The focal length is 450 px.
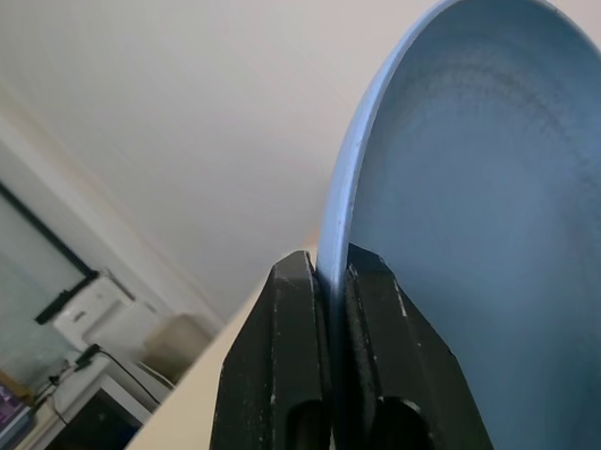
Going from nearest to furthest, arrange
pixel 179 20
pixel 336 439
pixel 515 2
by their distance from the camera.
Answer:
1. pixel 336 439
2. pixel 515 2
3. pixel 179 20

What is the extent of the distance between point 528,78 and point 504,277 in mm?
71

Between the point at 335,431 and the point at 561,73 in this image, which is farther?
the point at 561,73

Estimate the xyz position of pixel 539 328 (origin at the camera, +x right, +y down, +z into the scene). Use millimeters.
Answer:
(88, 38, 169)

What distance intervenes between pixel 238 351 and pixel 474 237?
0.110 meters

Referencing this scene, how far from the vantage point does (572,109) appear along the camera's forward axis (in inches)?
7.03

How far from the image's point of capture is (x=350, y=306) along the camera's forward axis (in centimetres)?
7.3

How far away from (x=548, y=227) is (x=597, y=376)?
0.059 m

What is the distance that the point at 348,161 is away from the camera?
0.085 metres

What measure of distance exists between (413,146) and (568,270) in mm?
98

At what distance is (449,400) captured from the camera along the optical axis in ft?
0.201

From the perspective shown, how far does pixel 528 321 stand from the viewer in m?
0.167

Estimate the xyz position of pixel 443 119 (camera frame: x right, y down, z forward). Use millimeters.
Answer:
(44, -33, 142)

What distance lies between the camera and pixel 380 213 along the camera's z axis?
0.123 metres

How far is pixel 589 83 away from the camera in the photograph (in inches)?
6.85

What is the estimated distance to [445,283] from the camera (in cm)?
14.0

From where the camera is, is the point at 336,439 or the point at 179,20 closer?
the point at 336,439
